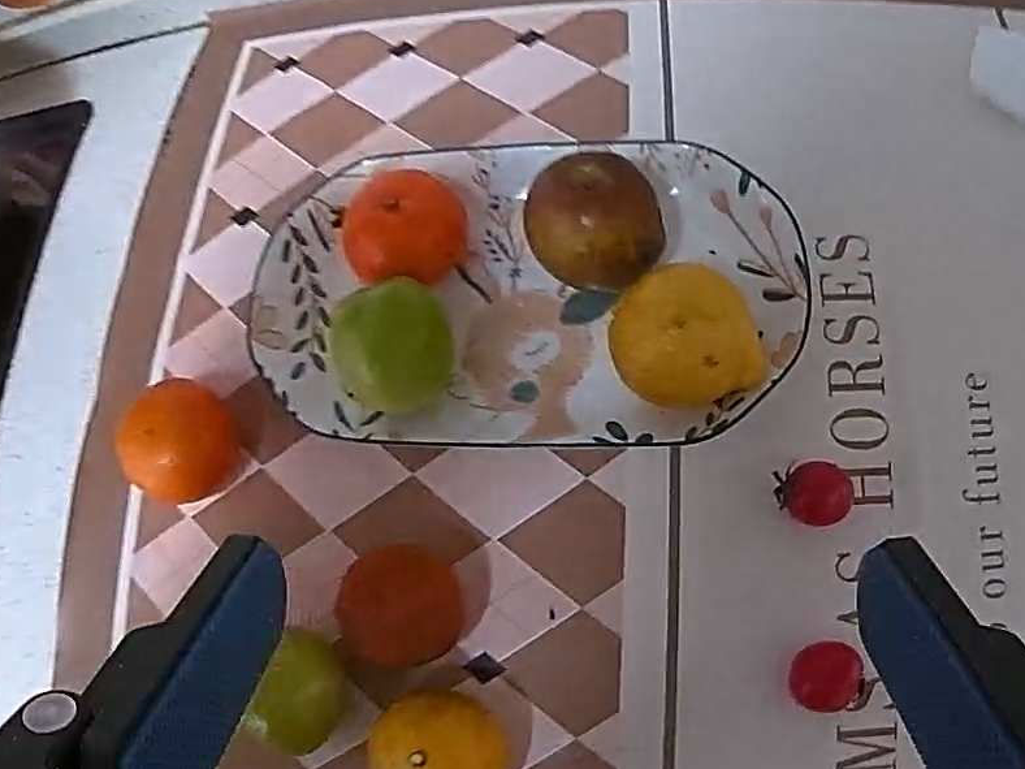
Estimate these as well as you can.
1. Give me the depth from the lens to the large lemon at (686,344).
Around 31.9 centimetres.
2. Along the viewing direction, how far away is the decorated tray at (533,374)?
Around 38.1 centimetres.
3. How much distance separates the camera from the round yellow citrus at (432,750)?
Around 27.4 centimetres.
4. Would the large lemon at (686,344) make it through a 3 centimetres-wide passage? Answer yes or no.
No.
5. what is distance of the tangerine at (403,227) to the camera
Around 36.9 centimetres.
